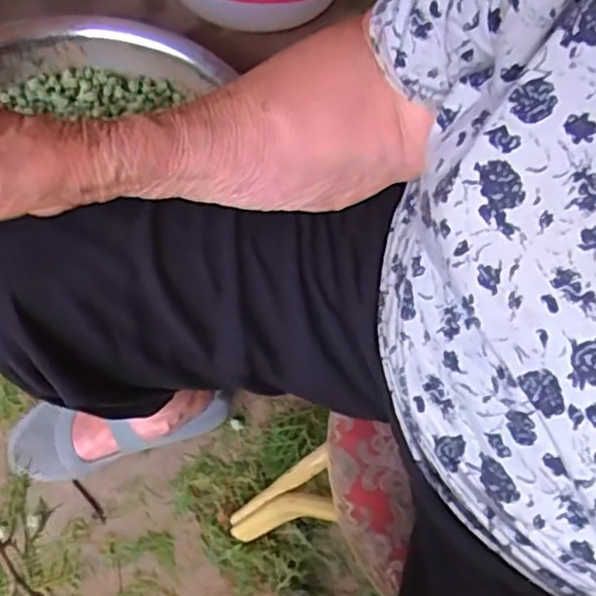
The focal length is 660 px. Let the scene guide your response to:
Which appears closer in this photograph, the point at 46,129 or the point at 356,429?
the point at 46,129

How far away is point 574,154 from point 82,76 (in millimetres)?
725

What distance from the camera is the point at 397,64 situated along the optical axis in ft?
1.07

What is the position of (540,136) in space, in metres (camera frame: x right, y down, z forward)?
(0.089, -0.060, 0.251)

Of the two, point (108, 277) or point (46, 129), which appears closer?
point (46, 129)

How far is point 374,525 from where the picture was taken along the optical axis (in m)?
0.46

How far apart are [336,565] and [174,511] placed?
0.17 metres

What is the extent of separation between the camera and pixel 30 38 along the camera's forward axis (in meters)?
0.79

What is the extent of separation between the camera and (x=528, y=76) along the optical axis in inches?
9.52

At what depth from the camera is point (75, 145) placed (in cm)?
29.7

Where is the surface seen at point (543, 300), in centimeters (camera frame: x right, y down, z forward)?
(9.4, 0.0, 26.9)

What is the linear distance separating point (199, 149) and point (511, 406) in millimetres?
189

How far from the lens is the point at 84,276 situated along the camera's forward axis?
0.36m

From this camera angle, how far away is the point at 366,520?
18.02 inches

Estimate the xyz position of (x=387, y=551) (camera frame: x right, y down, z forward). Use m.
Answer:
(0.056, 0.162, 0.451)

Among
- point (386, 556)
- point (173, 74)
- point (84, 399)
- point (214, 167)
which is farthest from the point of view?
point (173, 74)

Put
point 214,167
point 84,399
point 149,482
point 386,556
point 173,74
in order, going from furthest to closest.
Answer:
point 173,74 → point 149,482 → point 386,556 → point 84,399 → point 214,167

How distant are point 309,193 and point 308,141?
0.03 meters

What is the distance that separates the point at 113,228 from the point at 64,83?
1.817 ft

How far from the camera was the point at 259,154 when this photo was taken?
34.8 centimetres

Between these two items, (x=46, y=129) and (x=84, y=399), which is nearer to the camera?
(x=46, y=129)

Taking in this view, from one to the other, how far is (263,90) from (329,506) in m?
0.31

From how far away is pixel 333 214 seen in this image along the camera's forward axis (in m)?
0.40
